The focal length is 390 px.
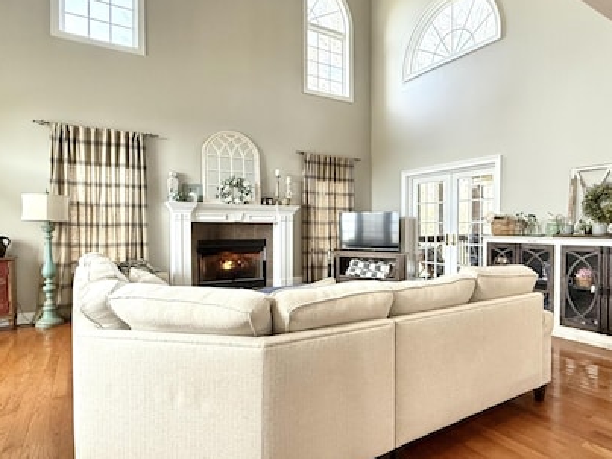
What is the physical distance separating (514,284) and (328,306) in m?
1.32

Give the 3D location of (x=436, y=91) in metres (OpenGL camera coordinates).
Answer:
(2.02, 2.09, -5.73)

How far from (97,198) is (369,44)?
17.3ft

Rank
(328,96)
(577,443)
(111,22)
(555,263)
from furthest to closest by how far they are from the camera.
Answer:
(328,96), (111,22), (555,263), (577,443)

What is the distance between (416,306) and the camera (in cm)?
185

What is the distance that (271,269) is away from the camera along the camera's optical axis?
6.37 meters

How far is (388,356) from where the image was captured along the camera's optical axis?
167 cm

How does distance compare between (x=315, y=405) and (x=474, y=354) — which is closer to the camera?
(x=315, y=405)

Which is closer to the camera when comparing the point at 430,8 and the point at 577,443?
the point at 577,443

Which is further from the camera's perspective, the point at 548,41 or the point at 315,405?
the point at 548,41

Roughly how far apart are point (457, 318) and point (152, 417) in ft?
4.65

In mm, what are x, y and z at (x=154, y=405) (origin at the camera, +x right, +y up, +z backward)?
(-544, -644, -1485)

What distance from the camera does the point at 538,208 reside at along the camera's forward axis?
430 cm

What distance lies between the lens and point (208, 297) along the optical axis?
1520mm

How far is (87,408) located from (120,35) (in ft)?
17.6

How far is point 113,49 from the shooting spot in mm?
5420

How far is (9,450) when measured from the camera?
210 centimetres

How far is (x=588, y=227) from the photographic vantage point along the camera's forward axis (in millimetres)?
3609

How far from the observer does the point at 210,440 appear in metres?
1.45

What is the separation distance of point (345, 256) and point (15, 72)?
4.83 metres

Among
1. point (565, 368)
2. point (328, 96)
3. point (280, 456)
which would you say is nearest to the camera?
point (280, 456)

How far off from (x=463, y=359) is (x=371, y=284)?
2.25ft

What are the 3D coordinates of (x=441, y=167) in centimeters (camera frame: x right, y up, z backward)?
(207, 93, -567)
